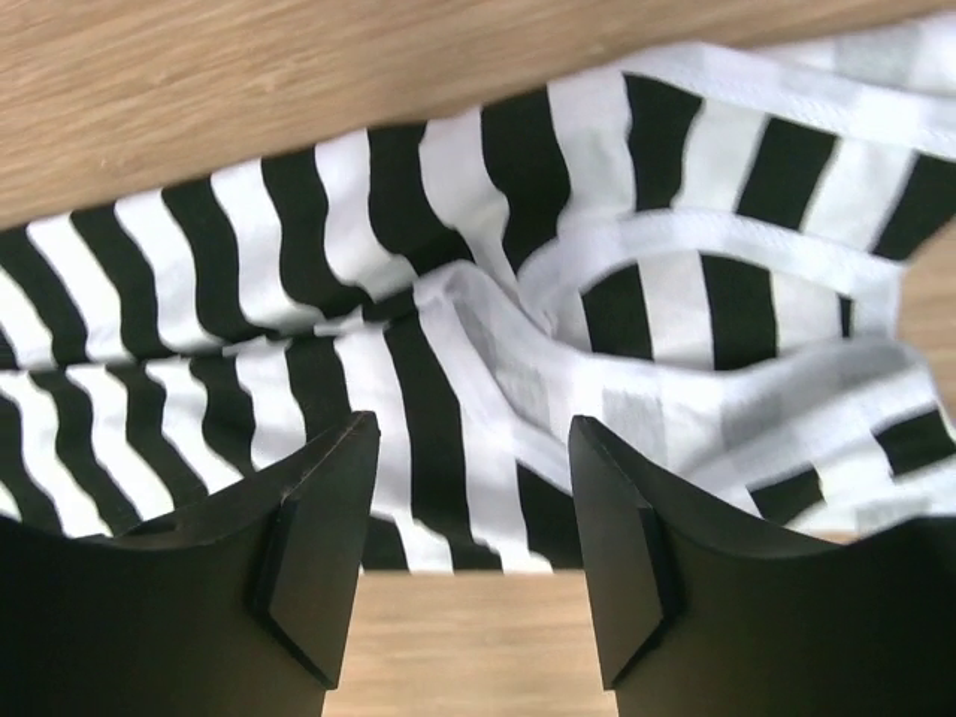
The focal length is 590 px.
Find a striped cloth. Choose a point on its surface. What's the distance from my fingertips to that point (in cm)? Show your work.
Where the fingertips would meet: pixel (469, 428), depth ~ 14.9 cm
Striped cloth: pixel (662, 242), depth ~ 17.6 cm
Ahead = object depth - fingertip depth = 17.6 - 14.9 = 2.7 cm
Right of the fingertips ~ 5.8 cm
Down from the fingertips ~ -5.3 cm
Distance = sqrt(ahead**2 + right**2 + down**2) = sqrt(2.7**2 + 5.8**2 + (-5.3)**2) = 8.3 cm
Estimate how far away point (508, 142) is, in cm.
16.0
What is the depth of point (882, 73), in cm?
14.8
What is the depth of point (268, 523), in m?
0.078
